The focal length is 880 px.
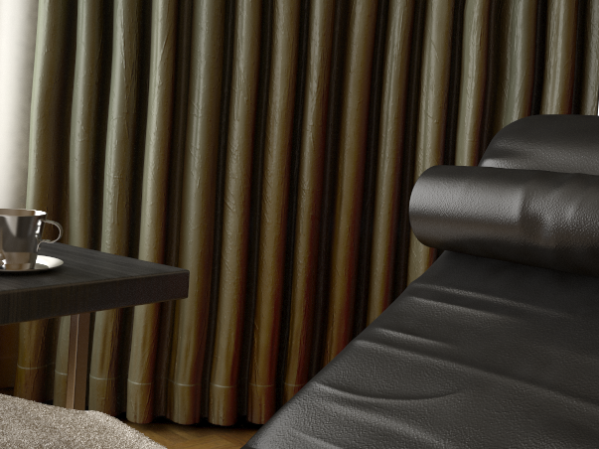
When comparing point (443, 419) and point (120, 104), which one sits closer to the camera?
point (443, 419)

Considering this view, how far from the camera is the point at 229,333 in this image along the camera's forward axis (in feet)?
7.05

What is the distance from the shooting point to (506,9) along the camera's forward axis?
211 cm

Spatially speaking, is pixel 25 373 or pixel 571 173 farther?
pixel 25 373

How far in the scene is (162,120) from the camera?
2089 millimetres

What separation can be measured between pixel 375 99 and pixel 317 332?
2.03 ft

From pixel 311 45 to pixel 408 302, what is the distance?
997 mm

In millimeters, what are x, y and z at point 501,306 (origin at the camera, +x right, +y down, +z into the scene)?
(279, 113, 1219)

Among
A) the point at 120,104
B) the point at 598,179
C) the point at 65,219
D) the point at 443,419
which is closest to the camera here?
the point at 443,419

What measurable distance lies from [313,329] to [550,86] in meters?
0.85

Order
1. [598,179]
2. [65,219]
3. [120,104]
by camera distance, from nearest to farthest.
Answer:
[598,179] → [120,104] → [65,219]

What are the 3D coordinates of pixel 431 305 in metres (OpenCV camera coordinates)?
(0.19, 0.12, 1.27)

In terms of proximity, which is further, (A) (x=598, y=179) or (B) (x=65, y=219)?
(B) (x=65, y=219)

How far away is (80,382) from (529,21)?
4.29ft

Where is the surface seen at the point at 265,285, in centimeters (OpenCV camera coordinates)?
(-8, 15, 216)

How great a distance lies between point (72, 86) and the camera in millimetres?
2203

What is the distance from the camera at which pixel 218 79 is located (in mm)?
2101

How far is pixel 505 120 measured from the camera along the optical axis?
6.95ft

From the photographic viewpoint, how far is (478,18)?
2.08m

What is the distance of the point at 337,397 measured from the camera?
3.82ft

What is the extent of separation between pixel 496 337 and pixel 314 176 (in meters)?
1.04

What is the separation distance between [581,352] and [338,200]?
45.7 inches

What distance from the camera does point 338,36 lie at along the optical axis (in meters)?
2.20
